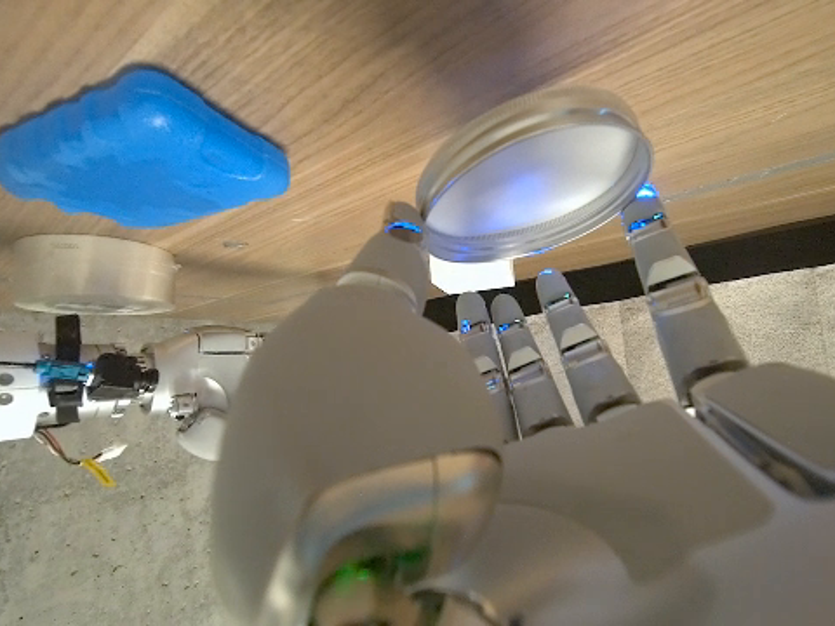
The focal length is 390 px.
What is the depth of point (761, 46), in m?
0.184
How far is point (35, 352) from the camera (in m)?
0.276
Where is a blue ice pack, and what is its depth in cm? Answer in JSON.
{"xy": [134, 148], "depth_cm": 17.6}
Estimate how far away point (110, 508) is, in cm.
67.1
